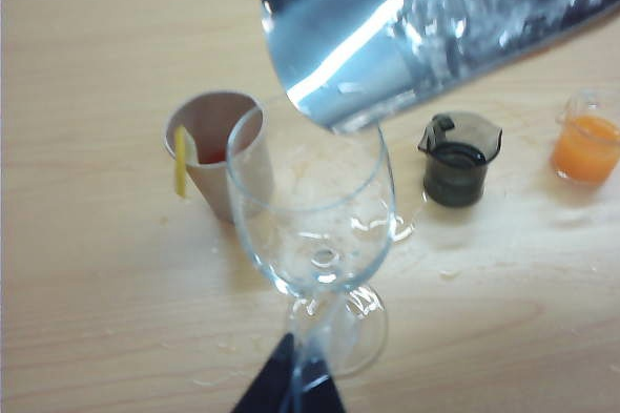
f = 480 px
the beige paper cup side relative to gripper (left/right) = left
